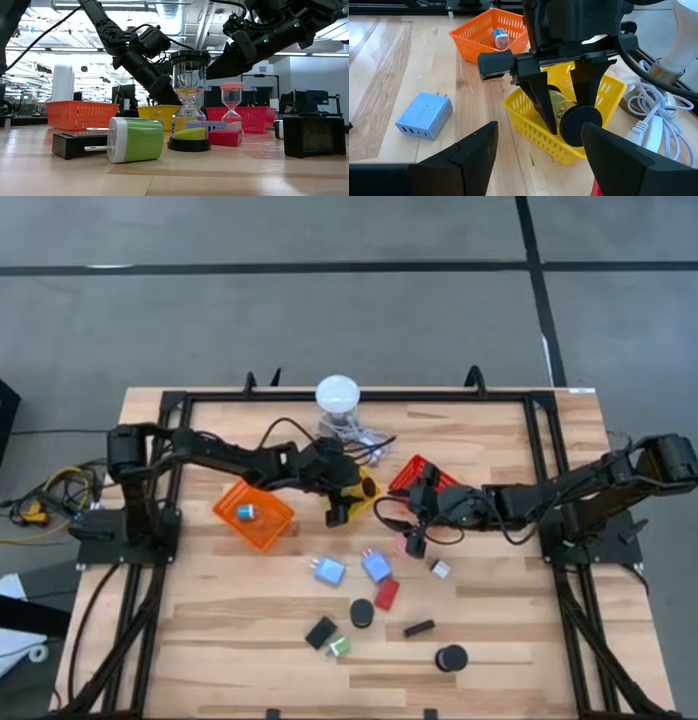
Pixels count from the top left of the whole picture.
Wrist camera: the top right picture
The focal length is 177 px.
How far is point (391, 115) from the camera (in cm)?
24.9
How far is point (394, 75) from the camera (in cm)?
30.4
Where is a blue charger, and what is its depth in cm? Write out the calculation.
Pixel: (424, 115)
Edge pixels: (412, 135), (438, 94)
Size in the image = sqrt((438 - 412)^2 + (135 - 94)^2) = 49 px
True size: about 6.2 cm
Distance from the camera = focal length * true size / size in the image = 177 * 6.2 / 49 = 22.4 cm
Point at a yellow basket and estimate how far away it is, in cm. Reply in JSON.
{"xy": [551, 147], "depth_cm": 20.8}
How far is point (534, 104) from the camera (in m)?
0.209
